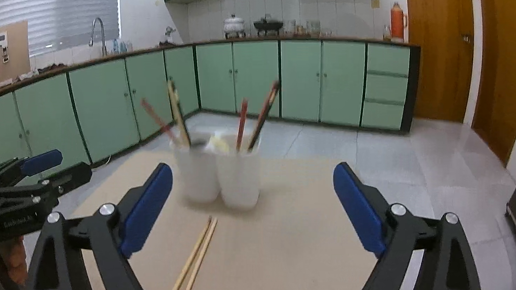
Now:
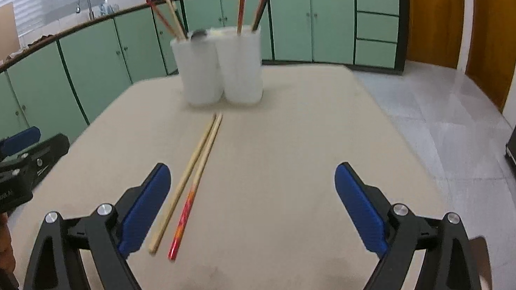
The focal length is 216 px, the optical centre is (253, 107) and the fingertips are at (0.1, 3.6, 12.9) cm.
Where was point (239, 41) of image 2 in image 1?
[237, 158]
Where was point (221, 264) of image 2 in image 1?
out of view
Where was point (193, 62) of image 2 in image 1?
[193, 166]
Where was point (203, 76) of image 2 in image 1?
[201, 179]
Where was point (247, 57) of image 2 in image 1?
[244, 170]
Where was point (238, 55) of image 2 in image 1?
[235, 168]
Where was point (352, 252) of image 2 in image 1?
out of view
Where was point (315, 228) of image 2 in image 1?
out of view
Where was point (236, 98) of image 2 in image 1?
[232, 201]
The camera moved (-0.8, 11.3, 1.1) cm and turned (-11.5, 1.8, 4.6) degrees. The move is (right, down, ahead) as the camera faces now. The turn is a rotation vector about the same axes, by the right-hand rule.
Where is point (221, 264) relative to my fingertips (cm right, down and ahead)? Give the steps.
In image 1: out of view, so can't triangulate
Depth by eye ~ 14.3 cm
Right of the camera ~ -2.7 cm
Down from the camera ~ 13.1 cm
Offset = (right, down, depth) - fingertips = (-2.7, 13.1, 14.3) - (0.1, 3.6, 12.9) = (-2.8, 9.5, 1.4) cm
Would the fingertips close on that exact spot? no
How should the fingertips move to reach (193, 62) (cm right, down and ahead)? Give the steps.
In image 1: (193, 166)
Lens distortion: too large to triangulate
Depth by eye ~ 34.3 cm
Right of the camera ~ -9.9 cm
Down from the camera ~ -7.6 cm
Offset = (right, down, depth) - fingertips = (-9.9, -7.6, 34.3) - (0.1, 3.6, 12.9) = (-10.0, -11.2, 21.4) cm
Would the fingertips close on that exact spot? no
